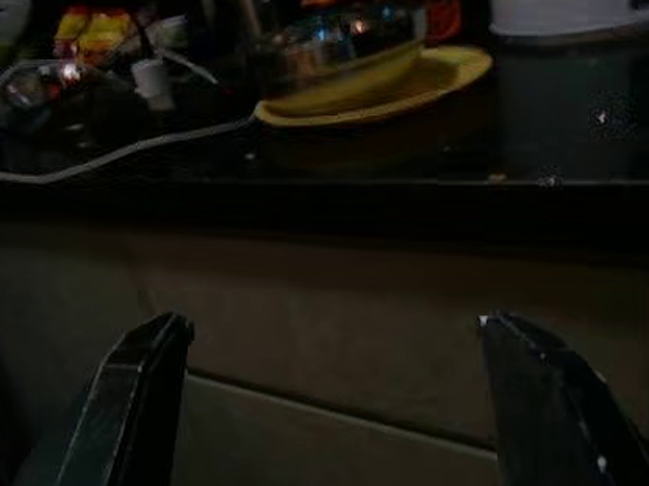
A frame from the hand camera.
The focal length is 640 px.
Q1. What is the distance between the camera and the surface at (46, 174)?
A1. About 65 cm.

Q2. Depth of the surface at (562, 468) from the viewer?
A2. It's roughly 8 cm from the lens.

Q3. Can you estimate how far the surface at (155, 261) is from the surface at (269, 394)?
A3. It's about 18 cm.

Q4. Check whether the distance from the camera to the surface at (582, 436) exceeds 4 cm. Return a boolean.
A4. True

